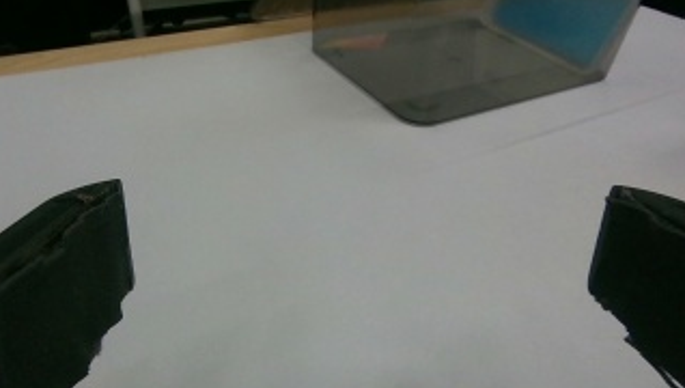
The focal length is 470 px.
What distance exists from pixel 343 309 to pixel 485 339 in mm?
61

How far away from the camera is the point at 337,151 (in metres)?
0.302

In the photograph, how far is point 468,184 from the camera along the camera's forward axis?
0.933ft

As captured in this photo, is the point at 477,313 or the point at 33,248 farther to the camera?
the point at 477,313

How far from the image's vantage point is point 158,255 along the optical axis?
0.731 ft

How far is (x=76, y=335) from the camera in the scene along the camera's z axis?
0.068 m

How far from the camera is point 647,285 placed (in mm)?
78

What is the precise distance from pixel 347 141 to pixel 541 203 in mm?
124

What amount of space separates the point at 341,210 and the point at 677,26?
0.517m

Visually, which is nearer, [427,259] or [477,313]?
[477,313]

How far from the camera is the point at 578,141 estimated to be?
33.3 cm

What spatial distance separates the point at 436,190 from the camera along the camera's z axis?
0.909 feet

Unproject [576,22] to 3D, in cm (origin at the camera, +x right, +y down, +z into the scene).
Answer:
(17.2, -12.6, 35.0)

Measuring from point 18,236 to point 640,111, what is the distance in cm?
42.4

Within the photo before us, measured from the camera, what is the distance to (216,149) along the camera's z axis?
294 millimetres

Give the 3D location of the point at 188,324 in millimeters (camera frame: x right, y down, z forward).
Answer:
(-65, 55, 195)

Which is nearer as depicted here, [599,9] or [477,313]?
[477,313]

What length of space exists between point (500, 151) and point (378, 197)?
10.1 cm

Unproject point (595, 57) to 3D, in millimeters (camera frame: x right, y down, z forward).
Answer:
(207, -112, 390)

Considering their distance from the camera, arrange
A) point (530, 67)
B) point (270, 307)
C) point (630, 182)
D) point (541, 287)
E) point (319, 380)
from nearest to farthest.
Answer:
point (319, 380)
point (270, 307)
point (541, 287)
point (630, 182)
point (530, 67)

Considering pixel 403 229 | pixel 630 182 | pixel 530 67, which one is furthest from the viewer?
pixel 530 67

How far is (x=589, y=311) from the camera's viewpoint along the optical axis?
0.217m

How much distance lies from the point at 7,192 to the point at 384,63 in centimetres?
25.0
